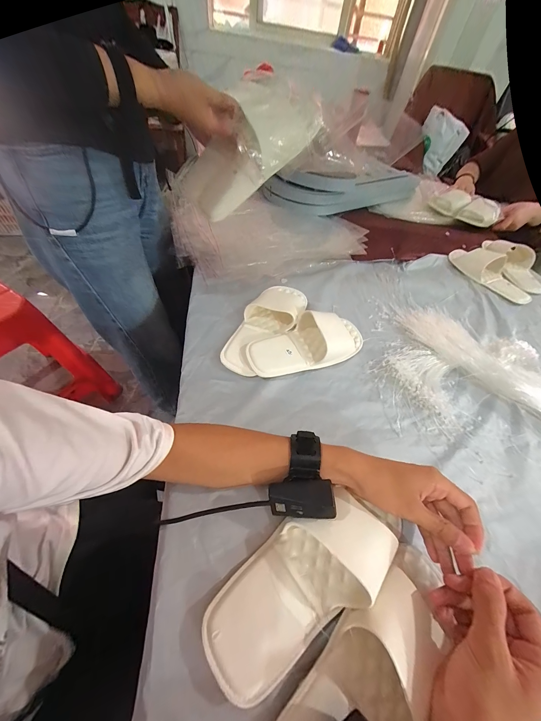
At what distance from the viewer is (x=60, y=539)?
1.156 feet

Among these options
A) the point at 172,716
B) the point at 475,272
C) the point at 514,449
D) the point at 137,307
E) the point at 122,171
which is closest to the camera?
the point at 172,716

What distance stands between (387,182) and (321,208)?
0.284 meters

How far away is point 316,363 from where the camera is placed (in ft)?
1.436

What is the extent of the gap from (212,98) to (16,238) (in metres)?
1.824

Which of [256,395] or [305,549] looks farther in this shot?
[256,395]

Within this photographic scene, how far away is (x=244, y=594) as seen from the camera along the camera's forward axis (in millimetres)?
248

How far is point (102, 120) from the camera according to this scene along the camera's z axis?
41.0 cm

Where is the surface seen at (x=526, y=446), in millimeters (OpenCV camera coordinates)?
(397, 134, 390)

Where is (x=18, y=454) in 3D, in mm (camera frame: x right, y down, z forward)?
(-168, 63, 168)

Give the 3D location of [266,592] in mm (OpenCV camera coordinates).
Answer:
(-4, 230, 250)

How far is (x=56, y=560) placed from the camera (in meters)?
0.340

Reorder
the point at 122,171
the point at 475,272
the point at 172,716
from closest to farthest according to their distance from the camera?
the point at 172,716 < the point at 122,171 < the point at 475,272

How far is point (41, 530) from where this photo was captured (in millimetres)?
353

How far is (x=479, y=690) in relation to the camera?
7.40 inches

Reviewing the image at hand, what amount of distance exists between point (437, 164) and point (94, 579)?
8.621 feet

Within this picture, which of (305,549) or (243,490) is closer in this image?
(305,549)

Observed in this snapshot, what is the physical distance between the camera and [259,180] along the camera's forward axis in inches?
16.21

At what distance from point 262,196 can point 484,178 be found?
39.86 inches

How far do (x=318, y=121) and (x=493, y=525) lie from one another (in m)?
0.627

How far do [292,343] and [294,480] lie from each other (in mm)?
229

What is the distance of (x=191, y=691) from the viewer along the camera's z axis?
8.83 inches
